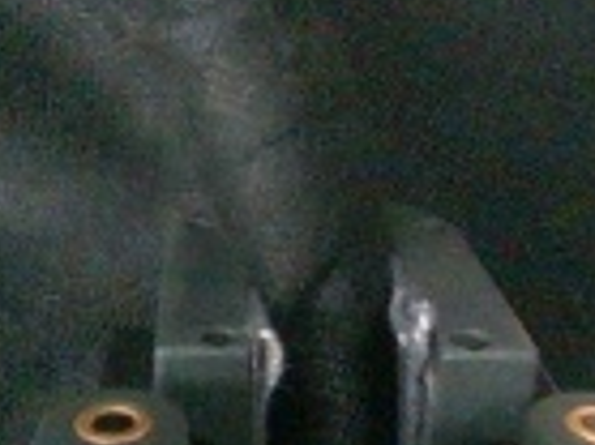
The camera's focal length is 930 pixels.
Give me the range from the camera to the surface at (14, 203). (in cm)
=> 15 centimeters
